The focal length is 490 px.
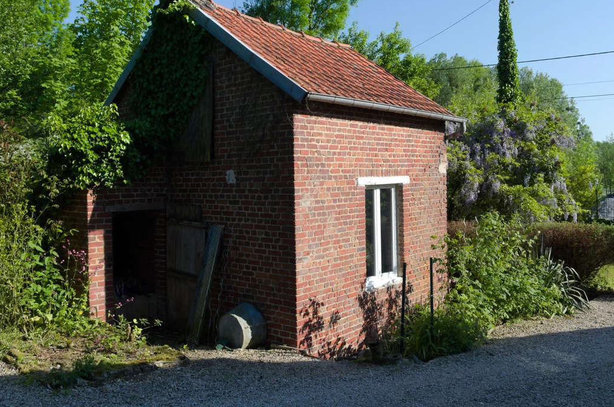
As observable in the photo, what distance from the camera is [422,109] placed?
885cm

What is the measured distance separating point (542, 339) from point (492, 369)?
195 centimetres

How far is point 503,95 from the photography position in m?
21.6

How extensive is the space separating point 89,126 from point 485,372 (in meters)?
6.46

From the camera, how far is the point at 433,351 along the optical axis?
6.89 m

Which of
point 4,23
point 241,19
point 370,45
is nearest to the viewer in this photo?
point 241,19

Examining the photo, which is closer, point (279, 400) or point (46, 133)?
point (279, 400)

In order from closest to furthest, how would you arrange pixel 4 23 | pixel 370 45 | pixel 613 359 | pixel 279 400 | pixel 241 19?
pixel 279 400
pixel 613 359
pixel 241 19
pixel 4 23
pixel 370 45

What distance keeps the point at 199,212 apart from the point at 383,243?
324cm

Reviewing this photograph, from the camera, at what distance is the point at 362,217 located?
7.92 m

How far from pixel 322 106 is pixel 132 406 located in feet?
15.2

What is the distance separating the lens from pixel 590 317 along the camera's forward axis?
29.8ft

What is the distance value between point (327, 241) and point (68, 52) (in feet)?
46.6

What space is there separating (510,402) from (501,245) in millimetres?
4463

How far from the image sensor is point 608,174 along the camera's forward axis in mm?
46438

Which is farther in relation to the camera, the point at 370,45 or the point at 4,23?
the point at 370,45

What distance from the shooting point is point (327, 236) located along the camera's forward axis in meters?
7.33

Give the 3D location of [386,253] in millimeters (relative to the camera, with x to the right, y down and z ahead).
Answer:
(1408, 891, 8691)

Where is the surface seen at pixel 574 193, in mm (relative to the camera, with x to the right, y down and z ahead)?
(12578, -455, 22964)

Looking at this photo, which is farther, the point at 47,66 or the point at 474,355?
the point at 47,66

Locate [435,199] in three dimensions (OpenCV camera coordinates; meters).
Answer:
(2.55, -0.07, 9.72)

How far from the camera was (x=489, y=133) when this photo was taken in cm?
1664

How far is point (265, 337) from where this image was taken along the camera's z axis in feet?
23.6
